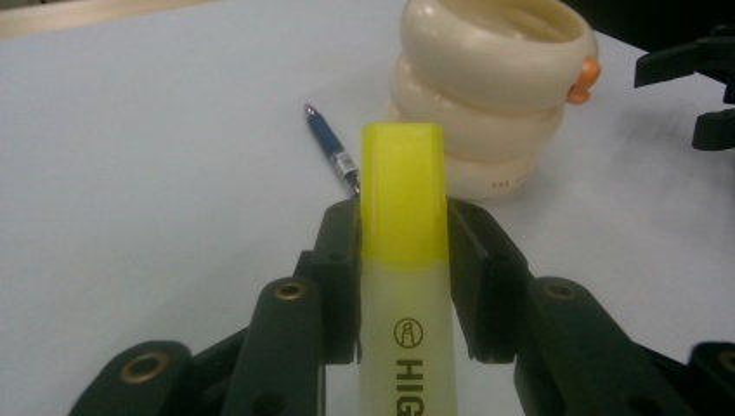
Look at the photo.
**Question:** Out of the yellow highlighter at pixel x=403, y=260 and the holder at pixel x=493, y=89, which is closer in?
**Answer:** yellow highlighter

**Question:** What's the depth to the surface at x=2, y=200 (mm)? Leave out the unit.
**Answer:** 190

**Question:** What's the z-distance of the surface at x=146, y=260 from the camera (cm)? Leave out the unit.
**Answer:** 17.9

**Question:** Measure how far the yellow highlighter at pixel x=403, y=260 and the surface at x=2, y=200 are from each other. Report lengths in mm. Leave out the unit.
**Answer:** 221

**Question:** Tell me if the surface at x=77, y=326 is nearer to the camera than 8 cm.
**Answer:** no

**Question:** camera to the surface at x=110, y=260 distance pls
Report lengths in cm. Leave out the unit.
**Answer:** 17.7

